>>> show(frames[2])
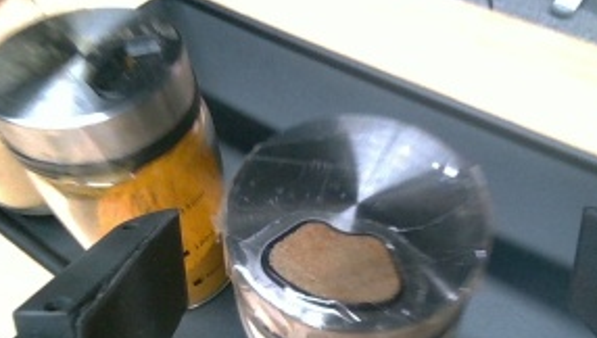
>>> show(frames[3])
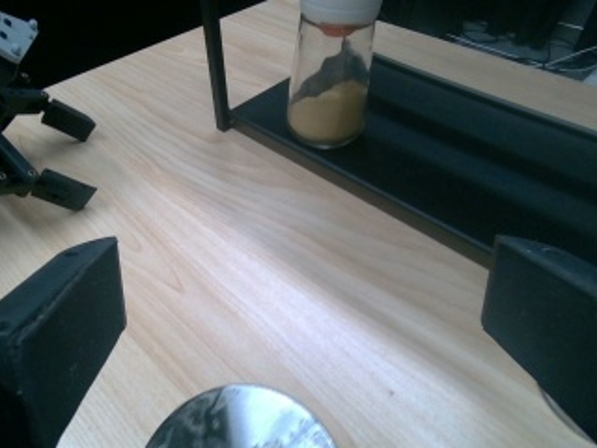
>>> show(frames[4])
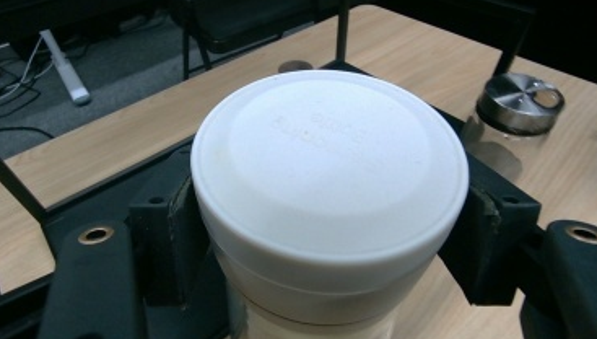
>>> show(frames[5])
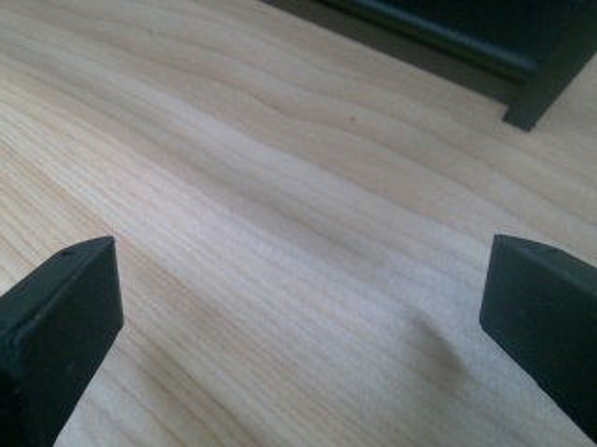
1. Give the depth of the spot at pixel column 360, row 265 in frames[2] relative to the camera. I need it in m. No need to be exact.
0.08 metres
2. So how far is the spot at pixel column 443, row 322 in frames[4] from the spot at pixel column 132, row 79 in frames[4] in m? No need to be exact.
1.98 metres
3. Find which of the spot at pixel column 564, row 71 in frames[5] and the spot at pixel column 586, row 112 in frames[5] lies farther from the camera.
the spot at pixel column 586, row 112 in frames[5]
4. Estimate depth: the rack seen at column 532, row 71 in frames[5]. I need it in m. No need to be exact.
0.17 metres
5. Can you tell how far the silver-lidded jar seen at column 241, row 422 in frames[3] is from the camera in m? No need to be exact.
0.11 metres
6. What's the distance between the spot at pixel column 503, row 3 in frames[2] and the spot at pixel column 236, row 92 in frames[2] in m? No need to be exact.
1.70 metres
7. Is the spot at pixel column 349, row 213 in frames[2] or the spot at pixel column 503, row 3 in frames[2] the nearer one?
the spot at pixel column 349, row 213 in frames[2]
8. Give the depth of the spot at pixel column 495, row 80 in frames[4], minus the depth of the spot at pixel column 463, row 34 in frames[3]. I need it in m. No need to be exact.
-1.97 metres
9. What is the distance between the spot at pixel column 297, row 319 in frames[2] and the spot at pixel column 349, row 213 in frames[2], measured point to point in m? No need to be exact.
0.02 metres
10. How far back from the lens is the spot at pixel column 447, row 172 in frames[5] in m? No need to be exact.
0.18 metres
